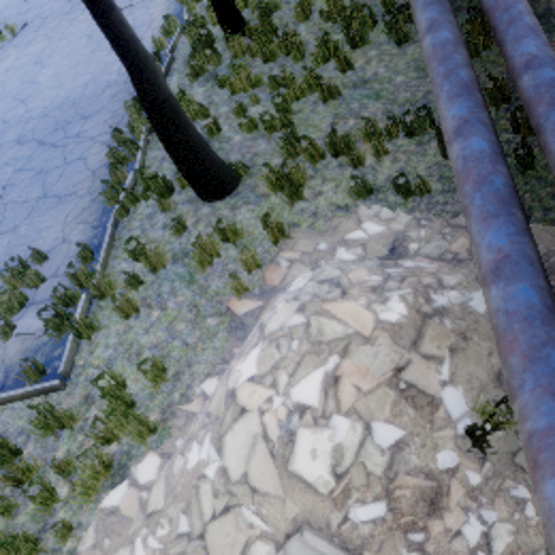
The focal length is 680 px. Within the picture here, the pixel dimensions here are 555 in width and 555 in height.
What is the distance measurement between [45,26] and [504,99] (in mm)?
17506

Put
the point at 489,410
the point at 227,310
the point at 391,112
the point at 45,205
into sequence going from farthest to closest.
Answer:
1. the point at 45,205
2. the point at 391,112
3. the point at 227,310
4. the point at 489,410

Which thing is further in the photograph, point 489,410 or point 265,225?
point 265,225

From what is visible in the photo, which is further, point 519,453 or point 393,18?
point 393,18

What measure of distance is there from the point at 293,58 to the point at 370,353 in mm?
8325

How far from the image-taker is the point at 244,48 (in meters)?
14.1

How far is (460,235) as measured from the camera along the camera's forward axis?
26.1ft

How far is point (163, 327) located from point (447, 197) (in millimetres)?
4108

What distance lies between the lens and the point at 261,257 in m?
9.43

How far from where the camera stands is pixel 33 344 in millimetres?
10454

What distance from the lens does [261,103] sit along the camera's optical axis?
12500 mm

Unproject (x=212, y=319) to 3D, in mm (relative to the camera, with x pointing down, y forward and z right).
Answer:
(519, 9020, -791)

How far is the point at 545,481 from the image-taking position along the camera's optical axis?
4.38 metres

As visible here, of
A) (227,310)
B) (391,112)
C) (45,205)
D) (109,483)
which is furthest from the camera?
(45,205)

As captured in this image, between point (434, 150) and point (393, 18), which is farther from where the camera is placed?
point (393, 18)

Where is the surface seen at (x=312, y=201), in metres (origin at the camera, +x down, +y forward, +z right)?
(-1.10, 9.77, 0.54)

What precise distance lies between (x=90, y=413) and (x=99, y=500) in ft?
4.36

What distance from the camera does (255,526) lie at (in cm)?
626

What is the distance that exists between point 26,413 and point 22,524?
169 centimetres

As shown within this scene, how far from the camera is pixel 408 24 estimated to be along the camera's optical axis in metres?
12.1

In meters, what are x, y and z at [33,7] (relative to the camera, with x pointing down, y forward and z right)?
(-9.43, 24.70, -8.32)

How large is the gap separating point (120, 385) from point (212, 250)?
2.25m

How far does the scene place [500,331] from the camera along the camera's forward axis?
211 inches
